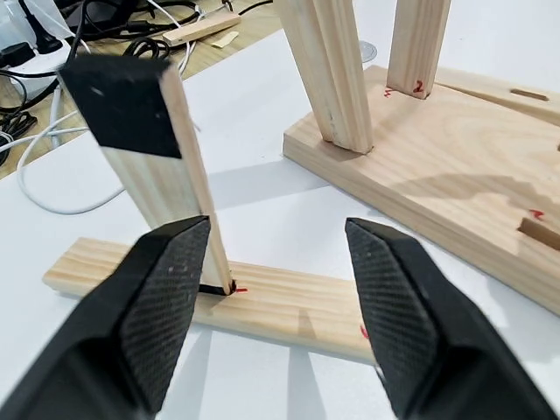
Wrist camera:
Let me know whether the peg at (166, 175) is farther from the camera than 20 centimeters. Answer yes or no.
No.

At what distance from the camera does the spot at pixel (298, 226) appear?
19.7 centimeters.

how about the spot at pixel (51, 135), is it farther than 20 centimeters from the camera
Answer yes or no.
Yes.

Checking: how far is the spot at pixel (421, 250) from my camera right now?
6.8 centimeters.

